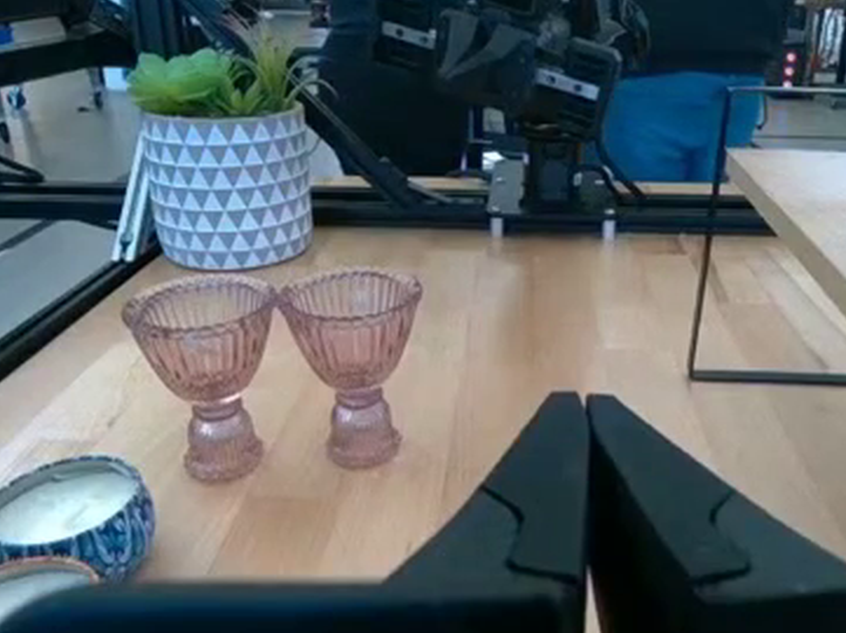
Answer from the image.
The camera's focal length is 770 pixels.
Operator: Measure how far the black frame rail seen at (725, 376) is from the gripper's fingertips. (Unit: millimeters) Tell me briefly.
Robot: Estimated at 394 mm.
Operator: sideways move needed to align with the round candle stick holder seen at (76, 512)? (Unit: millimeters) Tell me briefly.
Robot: About 190 mm to the left.
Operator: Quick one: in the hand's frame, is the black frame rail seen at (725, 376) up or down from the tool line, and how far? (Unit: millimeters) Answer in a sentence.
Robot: The TCP, moving up or down in the gripper's own frame to center on the black frame rail seen at (725, 376), needs to go 158 mm down.
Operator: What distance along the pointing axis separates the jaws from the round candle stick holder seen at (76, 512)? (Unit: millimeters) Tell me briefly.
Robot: 161 mm along the approach axis.
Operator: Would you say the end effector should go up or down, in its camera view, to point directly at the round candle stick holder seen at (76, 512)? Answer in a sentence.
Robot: It has to go down to point at the round candle stick holder seen at (76, 512).
